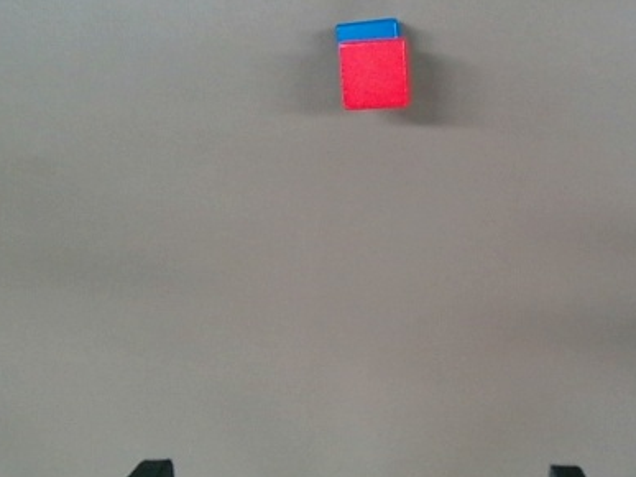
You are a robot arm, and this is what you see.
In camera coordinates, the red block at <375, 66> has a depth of 473 mm.
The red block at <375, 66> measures 50 mm across.
